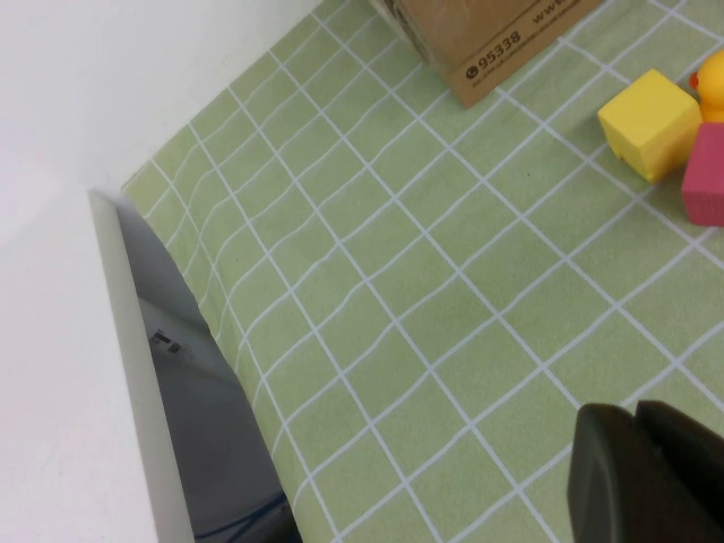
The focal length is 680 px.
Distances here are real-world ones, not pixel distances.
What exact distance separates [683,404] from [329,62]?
38.8cm

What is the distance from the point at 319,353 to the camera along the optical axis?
44.4 centimetres

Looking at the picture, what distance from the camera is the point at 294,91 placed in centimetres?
58.0

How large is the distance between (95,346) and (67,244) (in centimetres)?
13.3

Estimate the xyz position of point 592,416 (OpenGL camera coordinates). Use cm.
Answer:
(3.6, -2.1, -10.5)

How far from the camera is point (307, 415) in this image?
0.429m

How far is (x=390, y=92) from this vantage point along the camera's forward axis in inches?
20.36

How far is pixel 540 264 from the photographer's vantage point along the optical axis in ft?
1.278

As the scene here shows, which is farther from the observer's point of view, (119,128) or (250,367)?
(119,128)

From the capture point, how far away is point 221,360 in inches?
30.85

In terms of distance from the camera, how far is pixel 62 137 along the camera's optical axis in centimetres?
60.5

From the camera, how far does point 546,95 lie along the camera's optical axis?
0.438 m

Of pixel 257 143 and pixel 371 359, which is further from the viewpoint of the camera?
pixel 257 143

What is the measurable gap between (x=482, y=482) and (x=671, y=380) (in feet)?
0.345

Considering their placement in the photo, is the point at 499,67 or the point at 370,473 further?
the point at 499,67

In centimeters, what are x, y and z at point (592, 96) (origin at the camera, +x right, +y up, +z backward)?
(14.3, 11.2, -42.0)

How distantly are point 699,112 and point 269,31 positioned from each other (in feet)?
1.283

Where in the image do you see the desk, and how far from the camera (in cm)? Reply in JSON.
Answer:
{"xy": [396, 283], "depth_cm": 43.6}
